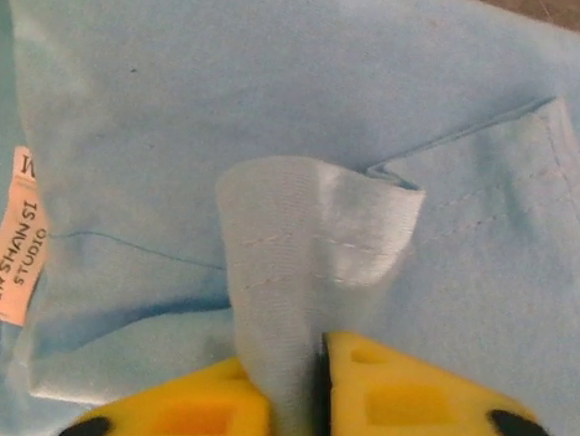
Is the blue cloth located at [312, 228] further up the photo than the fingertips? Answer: Yes.
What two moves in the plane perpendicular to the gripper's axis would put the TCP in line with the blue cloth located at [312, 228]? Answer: Right: 0.003 m and up: 0.016 m.
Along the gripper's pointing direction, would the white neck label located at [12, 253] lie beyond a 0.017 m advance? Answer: Yes.
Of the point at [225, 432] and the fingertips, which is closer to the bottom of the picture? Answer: The point at [225, 432].
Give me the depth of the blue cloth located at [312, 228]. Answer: 0.106 m.
